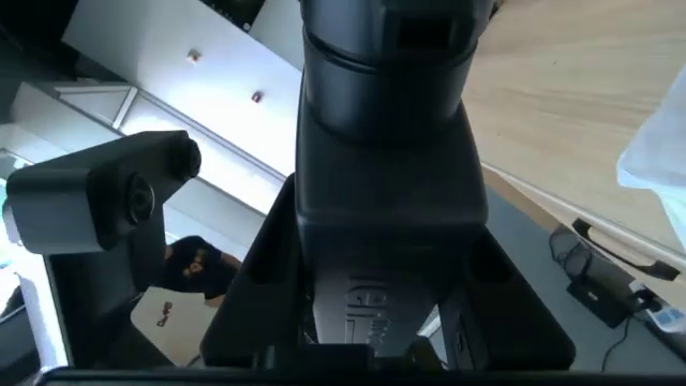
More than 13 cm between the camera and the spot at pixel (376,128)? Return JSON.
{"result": false}
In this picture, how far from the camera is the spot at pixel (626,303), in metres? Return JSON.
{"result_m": 1.078}
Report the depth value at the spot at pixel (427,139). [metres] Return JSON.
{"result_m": 0.073}
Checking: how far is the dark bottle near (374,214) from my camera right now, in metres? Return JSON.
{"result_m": 0.067}
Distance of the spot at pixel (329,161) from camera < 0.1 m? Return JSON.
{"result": true}
